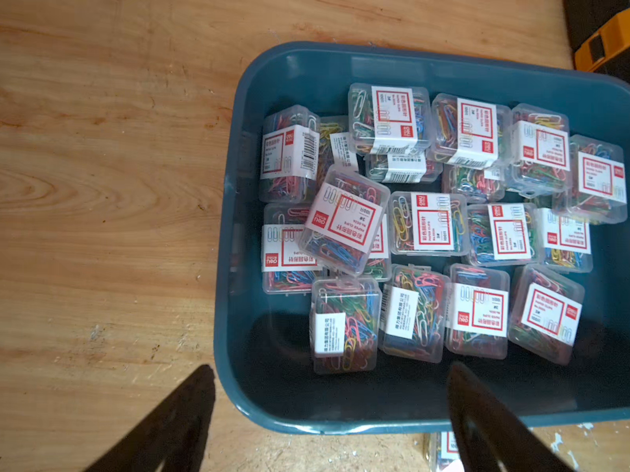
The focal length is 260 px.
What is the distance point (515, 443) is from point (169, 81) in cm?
33.4

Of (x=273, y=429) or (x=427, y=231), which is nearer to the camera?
(x=273, y=429)

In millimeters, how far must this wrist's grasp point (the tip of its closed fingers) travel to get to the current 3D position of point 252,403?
85

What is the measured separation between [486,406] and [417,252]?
160 mm

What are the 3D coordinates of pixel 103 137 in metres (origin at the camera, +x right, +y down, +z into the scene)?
(-0.192, -0.085, 0.251)

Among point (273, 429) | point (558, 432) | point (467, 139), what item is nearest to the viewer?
point (273, 429)

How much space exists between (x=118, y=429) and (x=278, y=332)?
13.8 centimetres

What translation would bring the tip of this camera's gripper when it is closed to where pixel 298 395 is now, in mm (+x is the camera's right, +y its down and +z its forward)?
(-16, 52, 85)

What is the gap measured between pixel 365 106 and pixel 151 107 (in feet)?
0.662

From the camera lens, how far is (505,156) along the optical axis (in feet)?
0.714

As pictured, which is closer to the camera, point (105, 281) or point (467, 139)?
point (467, 139)

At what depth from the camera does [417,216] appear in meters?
0.226

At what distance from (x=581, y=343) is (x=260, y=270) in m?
0.302

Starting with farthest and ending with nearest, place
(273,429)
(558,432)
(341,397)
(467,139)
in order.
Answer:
(558,432)
(467,139)
(341,397)
(273,429)

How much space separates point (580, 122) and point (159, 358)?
0.432 metres

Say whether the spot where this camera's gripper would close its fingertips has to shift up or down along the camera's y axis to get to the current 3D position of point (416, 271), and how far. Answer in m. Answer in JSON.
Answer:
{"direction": "up", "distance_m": 0.020}

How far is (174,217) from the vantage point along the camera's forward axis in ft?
0.803

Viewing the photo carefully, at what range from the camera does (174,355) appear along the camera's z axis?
0.229m

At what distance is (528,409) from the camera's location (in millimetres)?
166

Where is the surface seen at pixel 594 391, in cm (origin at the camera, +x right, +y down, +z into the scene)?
(20.7, 10.8, 18.5)

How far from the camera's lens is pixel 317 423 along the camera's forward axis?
155 millimetres

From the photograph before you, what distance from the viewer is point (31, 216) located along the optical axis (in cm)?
23.8

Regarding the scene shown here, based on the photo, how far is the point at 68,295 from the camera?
231 mm

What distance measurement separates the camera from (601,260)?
0.810 ft

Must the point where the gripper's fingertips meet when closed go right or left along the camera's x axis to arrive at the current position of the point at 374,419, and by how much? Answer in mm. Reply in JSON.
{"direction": "right", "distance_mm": 30}

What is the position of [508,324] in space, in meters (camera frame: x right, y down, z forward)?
(0.169, 0.072, 0.223)
